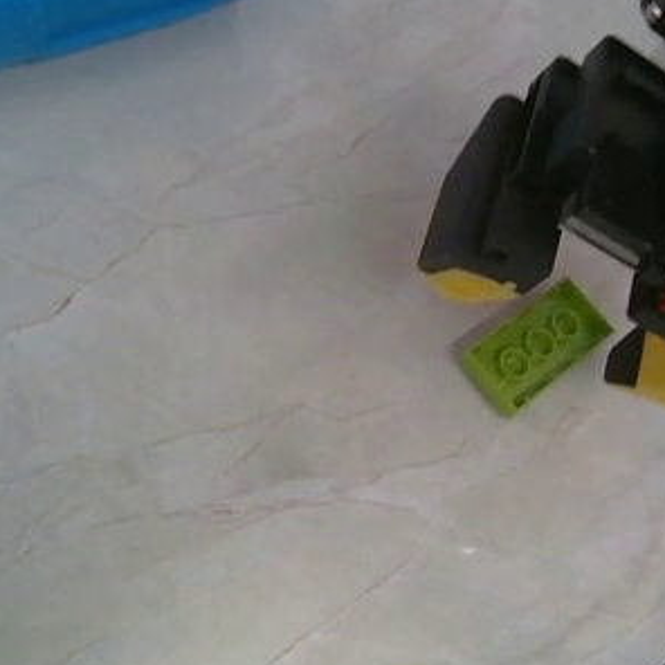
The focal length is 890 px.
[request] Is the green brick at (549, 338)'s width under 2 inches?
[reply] Yep
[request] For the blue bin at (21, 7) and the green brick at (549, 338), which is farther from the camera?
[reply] The green brick
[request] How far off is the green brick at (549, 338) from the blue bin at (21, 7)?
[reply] 8.7 inches
